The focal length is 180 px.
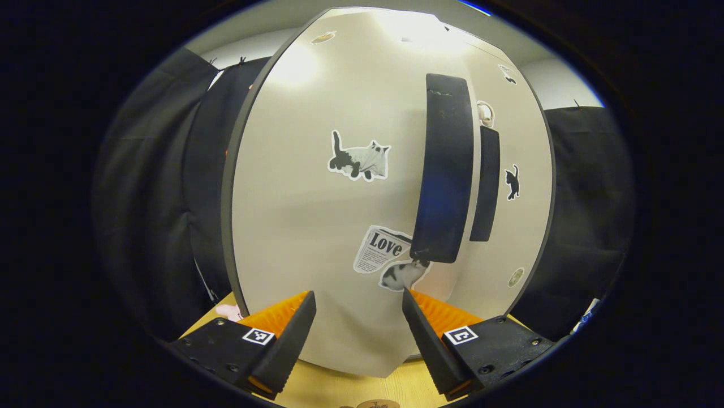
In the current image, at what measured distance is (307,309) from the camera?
0.121m

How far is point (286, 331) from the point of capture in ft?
0.247

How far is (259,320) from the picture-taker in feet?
0.262
